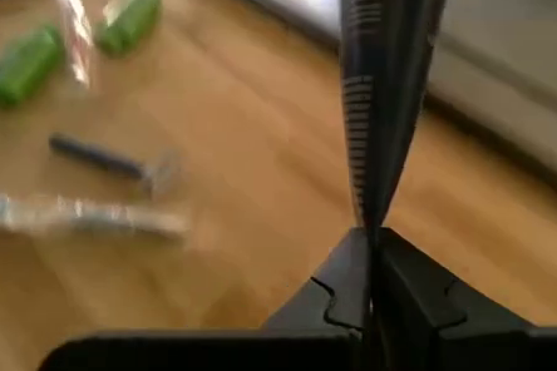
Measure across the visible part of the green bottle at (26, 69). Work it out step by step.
Physical size ≈ 4.3 cm
Edges: (5, 50), (40, 82)
Size in the image = sqrt((40 - 5)^2 + (82 - 50)^2) = 47 px
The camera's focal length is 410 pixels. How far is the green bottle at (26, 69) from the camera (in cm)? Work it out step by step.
Depth = focal length * physical size / size in the image = 410 * 4.3 / 47 = 37.5 cm
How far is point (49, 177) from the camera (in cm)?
32.8
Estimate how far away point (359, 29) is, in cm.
10.6
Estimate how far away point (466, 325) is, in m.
0.058
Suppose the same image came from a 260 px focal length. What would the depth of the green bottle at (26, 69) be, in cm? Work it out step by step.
Depth = focal length * physical size / size in the image = 260 * 4.3 / 47 = 23.8 cm
